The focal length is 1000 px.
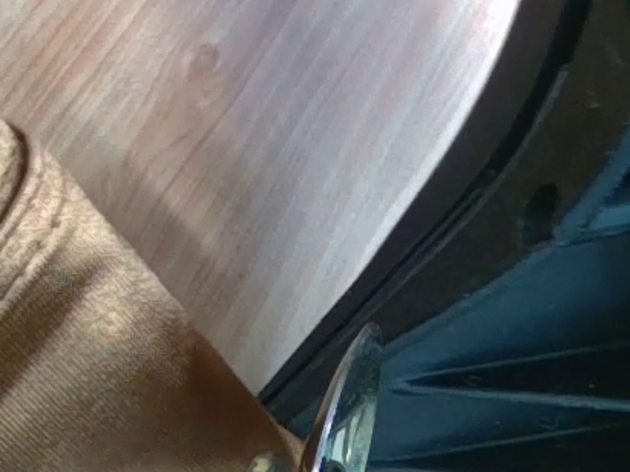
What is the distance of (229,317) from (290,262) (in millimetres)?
20

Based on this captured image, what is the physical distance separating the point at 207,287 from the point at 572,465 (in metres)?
0.073

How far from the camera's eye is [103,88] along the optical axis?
0.166 meters

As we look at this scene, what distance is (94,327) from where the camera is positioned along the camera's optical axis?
0.137 metres

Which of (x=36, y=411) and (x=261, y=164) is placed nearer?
(x=36, y=411)

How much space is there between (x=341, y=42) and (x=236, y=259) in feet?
0.179

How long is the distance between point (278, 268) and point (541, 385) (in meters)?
0.061

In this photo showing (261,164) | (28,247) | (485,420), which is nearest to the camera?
(28,247)

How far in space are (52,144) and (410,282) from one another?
0.060 metres

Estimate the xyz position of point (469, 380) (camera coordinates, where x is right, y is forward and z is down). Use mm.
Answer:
(25, 163, 24)

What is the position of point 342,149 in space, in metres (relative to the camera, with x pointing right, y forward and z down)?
(0.006, 0.215, -0.018)

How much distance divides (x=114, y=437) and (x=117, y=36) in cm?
6.7

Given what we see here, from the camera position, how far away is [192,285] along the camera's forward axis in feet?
0.597

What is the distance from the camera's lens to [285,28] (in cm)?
20.1

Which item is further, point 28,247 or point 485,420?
point 485,420

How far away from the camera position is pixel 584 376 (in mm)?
161

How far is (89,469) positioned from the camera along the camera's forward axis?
5.50 inches

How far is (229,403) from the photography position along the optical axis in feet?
0.531

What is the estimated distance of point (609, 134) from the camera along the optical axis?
0.124 meters

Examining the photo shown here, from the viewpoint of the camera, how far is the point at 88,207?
134 mm

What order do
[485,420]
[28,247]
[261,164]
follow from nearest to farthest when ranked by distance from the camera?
[28,247]
[485,420]
[261,164]

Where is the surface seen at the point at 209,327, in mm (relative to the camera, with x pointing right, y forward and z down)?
(-20, 185, 17)
